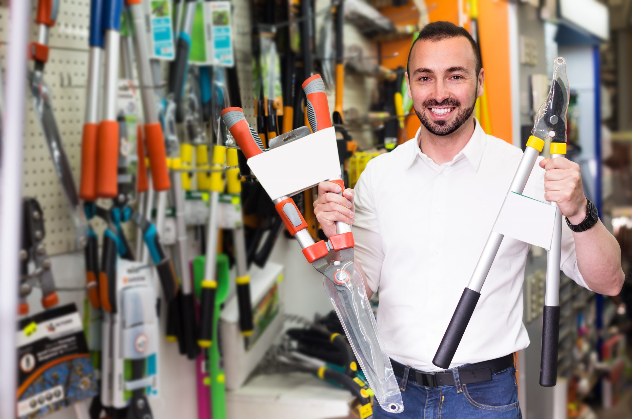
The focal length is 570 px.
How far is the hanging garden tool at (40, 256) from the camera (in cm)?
128.2
